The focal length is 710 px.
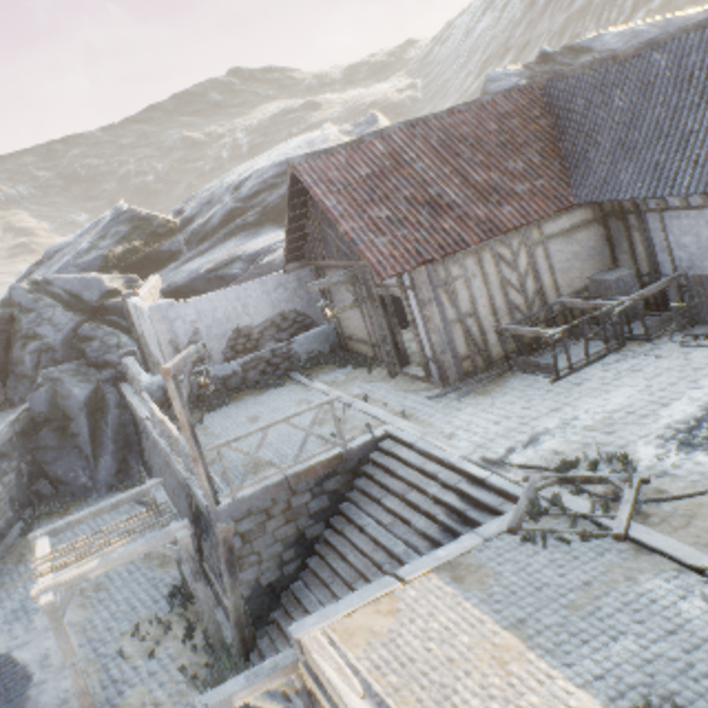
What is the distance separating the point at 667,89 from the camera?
1616cm

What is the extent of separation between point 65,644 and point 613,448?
10495 mm

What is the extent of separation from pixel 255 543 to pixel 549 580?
21.6 feet

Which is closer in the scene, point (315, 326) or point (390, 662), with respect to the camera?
point (390, 662)

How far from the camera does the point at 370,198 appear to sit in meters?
16.9

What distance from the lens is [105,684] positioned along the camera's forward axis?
15392mm

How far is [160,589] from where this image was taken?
18.4 m

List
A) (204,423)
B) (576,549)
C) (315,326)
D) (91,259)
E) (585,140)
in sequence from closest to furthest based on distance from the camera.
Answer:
(576,549)
(585,140)
(204,423)
(315,326)
(91,259)

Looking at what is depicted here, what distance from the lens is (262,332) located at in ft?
70.4

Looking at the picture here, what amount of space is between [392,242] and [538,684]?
32.2 feet

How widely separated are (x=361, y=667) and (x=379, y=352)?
36.1 ft

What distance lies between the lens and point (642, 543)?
10112 mm

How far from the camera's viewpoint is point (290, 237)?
19721 mm

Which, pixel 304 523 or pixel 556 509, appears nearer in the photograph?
pixel 556 509

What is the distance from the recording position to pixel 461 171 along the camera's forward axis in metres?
17.7

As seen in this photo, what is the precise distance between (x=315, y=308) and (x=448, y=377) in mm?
6259

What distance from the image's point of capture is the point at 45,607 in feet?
42.5

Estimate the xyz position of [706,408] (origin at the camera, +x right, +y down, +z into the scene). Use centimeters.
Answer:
(565, 76, 1313)

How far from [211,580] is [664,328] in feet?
37.6

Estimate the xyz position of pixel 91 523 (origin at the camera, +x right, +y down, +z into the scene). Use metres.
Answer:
(-8.82, 5.57, 23.29)

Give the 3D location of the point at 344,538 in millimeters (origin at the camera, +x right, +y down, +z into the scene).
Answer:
(-341, 3591, 14913)

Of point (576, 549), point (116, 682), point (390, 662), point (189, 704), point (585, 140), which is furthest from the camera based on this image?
point (585, 140)

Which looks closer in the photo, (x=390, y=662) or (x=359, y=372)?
(x=390, y=662)
